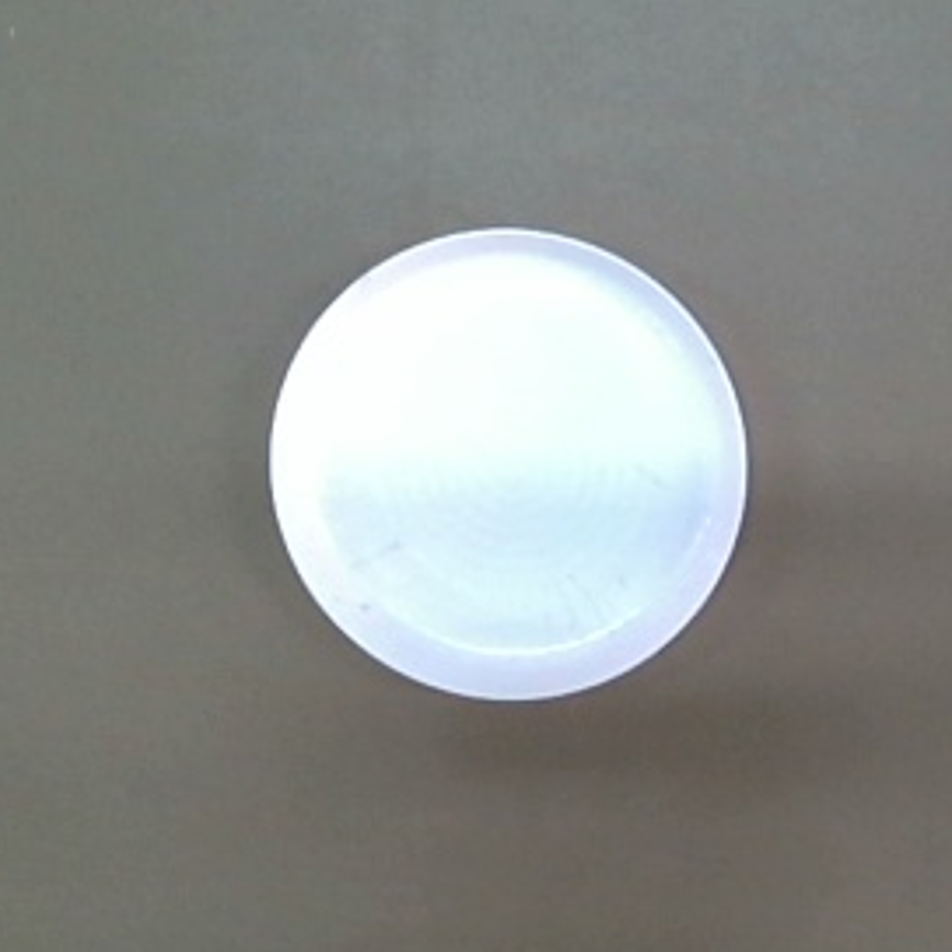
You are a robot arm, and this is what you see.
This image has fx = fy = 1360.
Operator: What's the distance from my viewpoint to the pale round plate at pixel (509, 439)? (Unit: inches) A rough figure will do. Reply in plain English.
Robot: The depth of the pale round plate at pixel (509, 439) is 21 inches.
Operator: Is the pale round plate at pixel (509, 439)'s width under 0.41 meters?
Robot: Yes
